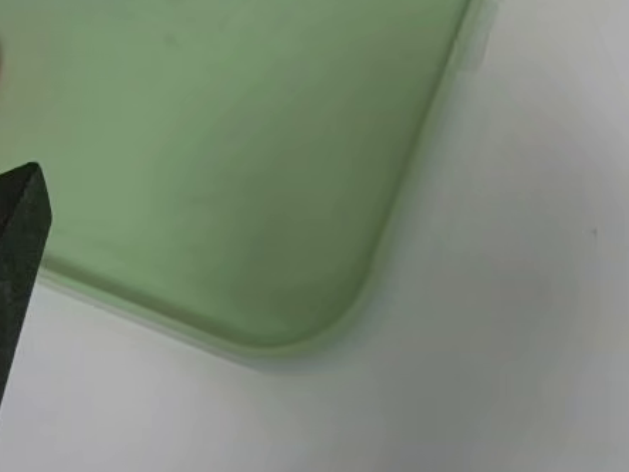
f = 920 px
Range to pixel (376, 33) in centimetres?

31 centimeters

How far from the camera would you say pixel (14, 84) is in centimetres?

33 centimeters

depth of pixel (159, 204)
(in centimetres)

31 centimeters

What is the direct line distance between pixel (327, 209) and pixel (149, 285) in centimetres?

6 centimeters

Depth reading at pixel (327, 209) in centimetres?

30 centimeters

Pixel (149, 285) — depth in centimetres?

30 centimeters

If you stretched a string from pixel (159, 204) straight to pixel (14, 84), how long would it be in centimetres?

8 centimeters

